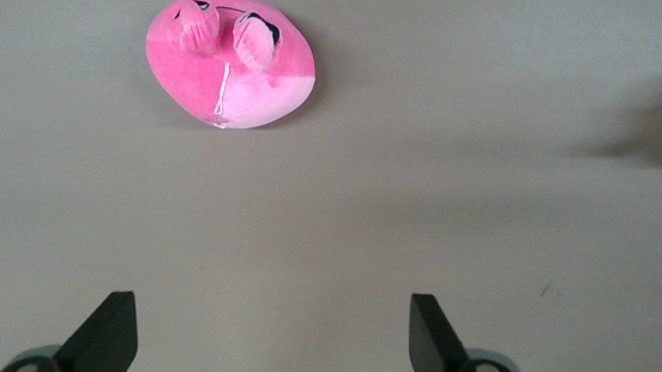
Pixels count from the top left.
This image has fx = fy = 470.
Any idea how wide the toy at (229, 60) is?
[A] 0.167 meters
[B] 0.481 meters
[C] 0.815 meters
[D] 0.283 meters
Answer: [A] 0.167 meters
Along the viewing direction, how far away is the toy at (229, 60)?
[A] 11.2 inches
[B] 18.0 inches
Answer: [B] 18.0 inches
